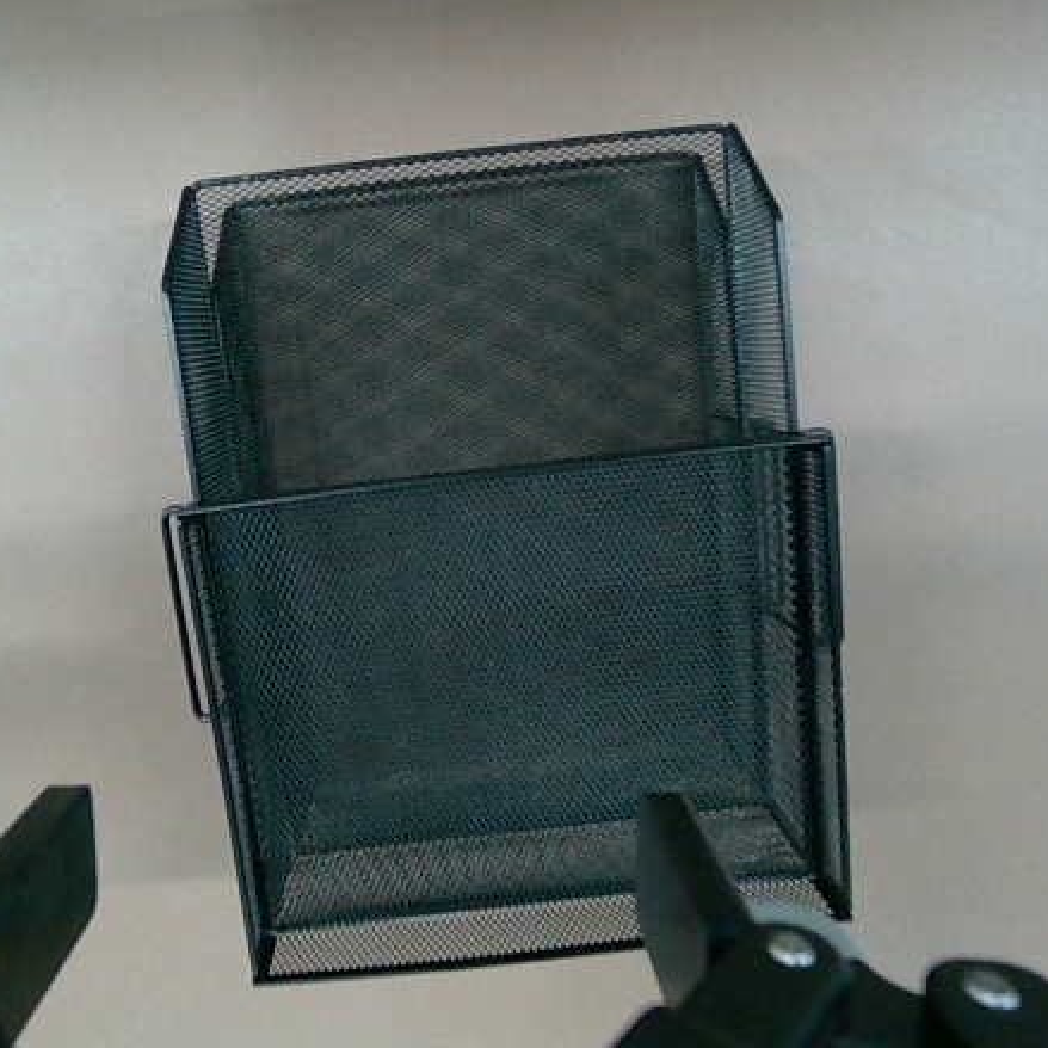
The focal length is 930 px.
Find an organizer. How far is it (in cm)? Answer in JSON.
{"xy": [421, 703], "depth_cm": 49.6}
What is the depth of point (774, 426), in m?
0.389
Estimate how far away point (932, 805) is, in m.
0.526
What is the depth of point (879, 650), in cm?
51.3
